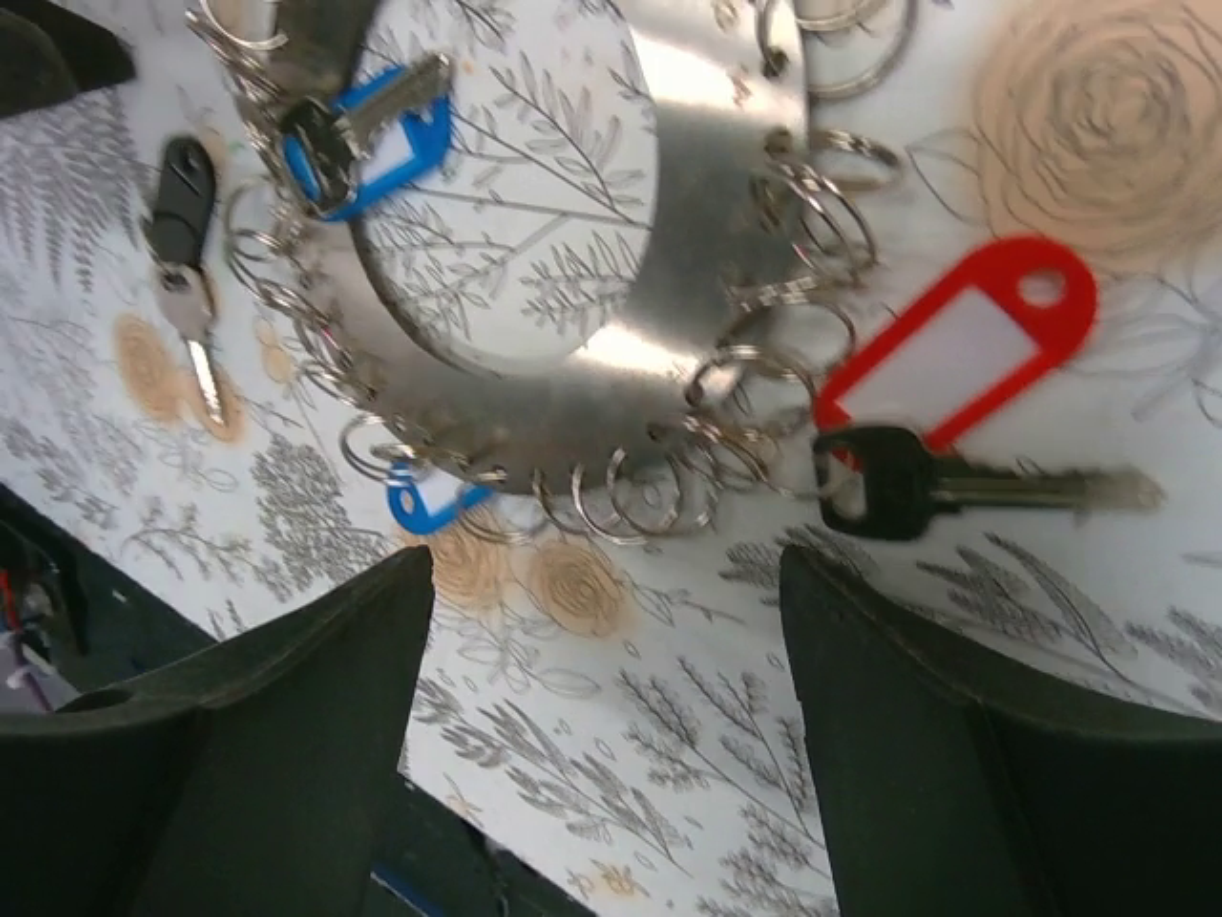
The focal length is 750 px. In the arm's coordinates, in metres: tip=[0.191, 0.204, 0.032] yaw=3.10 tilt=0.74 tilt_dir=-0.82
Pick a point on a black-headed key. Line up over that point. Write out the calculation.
Black-headed key: at (909, 486)
Where the gripper would land: (660, 522)
Error right in the image: about 0.051 m
Error up in the image: about 0.021 m
Image right, in the arm's axes = (cos(yaw), sin(yaw)) = (cos(3.10), sin(3.10)) = (-0.999, 0.042)
Image up, in the arm's axes = (-sin(yaw), cos(yaw)) = (-0.042, -0.999)
Move = error right * image right + error up * image up = 0.051 * (-0.999, 0.042) + 0.021 * (-0.042, -0.999) = (-0.052, -0.019) m
New position = tip + move = (0.191, 0.204) + (-0.052, -0.019) = (0.139, 0.185) m
Distance to move = sqrt((-0.052)^2 + (-0.019)^2) = 0.055 m
Lined up already (within 0.02 m)? 0.055 >= 0.02, so no
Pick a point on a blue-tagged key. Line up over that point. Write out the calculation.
Blue-tagged key: at (379, 138)
Where the gripper would land: (660, 522)
Error right in the image: about -0.071 m
Error up in the image: about 0.079 m
Image right, in the arm's axes = (cos(yaw), sin(yaw)) = (cos(3.10), sin(3.10)) = (-0.999, 0.042)
Image up, in the arm's axes = (-sin(yaw), cos(yaw)) = (-0.042, -0.999)
Move = error right * image right + error up * image up = -0.071 * (-0.999, 0.042) + 0.079 * (-0.042, -0.999) = (0.068, -0.082) m
New position = tip + move = (0.191, 0.204) + (0.068, -0.082) = (0.259, 0.122) m
Distance to move = sqrt(0.068^2 + (-0.082)^2) = 0.107 m
Lined up already (within 0.02 m)? 0.107 >= 0.02, so no
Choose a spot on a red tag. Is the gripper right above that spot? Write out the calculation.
Red tag: at (1007, 316)
Where the gripper would land: (660, 522)
Error right in the image: about 0.061 m
Error up in the image: about 0.052 m
Image right, in the arm's axes = (cos(yaw), sin(yaw)) = (cos(3.10), sin(3.10)) = (-0.999, 0.042)
Image up, in the arm's axes = (-sin(yaw), cos(yaw)) = (-0.042, -0.999)
Move = error right * image right + error up * image up = 0.061 * (-0.999, 0.042) + 0.052 * (-0.042, -0.999) = (-0.063, -0.049) m
New position = tip + move = (0.191, 0.204) + (-0.063, -0.049) = (0.128, 0.155) m
Distance to move = sqrt((-0.063)^2 + (-0.049)^2) = 0.080 m
Lined up (within 0.02 m)? 0.080 >= 0.02, so no
